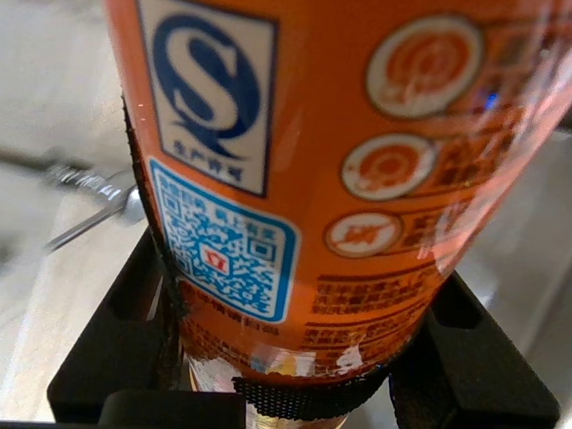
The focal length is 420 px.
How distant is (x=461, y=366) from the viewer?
0.070 m

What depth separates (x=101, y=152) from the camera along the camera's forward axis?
0.474 m

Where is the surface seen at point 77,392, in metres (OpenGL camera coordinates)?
(-0.031, -0.027, -0.059)

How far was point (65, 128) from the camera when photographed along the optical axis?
1.449 ft

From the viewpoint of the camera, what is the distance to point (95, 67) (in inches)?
17.55

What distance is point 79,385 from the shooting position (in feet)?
0.197

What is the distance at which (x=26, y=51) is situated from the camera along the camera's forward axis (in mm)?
386

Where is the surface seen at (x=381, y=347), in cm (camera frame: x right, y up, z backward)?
(1.6, -2.2, -7.1)

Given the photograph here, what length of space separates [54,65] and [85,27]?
5.3cm

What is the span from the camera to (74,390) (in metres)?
0.059

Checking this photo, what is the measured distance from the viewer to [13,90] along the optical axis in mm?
389

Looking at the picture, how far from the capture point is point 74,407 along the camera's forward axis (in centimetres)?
5.8

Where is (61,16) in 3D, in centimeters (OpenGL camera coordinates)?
(-22.9, 20.3, -40.3)
